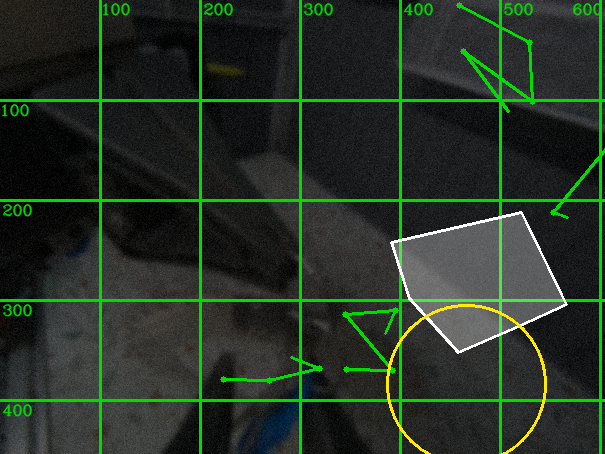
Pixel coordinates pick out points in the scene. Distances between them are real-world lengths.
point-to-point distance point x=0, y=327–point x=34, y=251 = 44.7 cm.
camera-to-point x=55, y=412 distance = 29.0 cm.
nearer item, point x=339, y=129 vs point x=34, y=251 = Point x=34, y=251.
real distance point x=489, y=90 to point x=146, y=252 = 48.8 cm.
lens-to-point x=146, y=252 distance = 9.2 cm.
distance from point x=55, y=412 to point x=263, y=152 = 84.6 cm.
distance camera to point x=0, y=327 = 32.5 cm.
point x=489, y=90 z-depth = 40.1 cm.
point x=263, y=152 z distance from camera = 96.0 cm.
